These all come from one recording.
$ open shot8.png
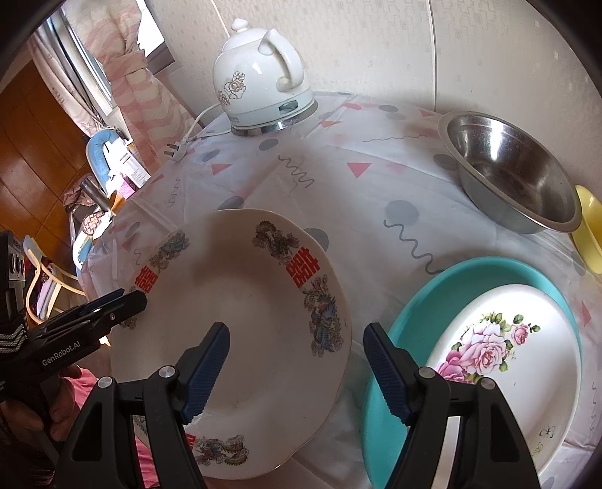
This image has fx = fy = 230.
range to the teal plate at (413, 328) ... 13.0cm
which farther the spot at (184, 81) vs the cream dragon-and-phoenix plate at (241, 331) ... The spot at (184, 81)
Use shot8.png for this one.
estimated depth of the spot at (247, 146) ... 30.3cm
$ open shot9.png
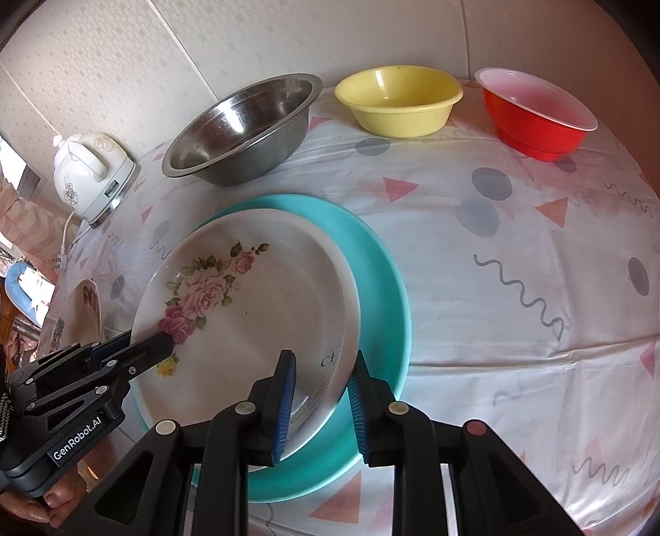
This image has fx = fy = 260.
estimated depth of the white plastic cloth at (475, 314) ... 12.3cm
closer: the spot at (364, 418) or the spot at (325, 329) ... The spot at (364, 418)
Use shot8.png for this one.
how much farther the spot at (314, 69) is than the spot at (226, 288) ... 13.2cm
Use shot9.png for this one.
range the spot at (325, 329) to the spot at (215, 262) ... 9.5cm
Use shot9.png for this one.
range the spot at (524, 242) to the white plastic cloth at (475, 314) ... 6.1cm
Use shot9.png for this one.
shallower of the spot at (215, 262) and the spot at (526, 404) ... The spot at (526, 404)
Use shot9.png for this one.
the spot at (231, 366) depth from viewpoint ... 14.1cm
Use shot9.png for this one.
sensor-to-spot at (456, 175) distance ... 17.0cm
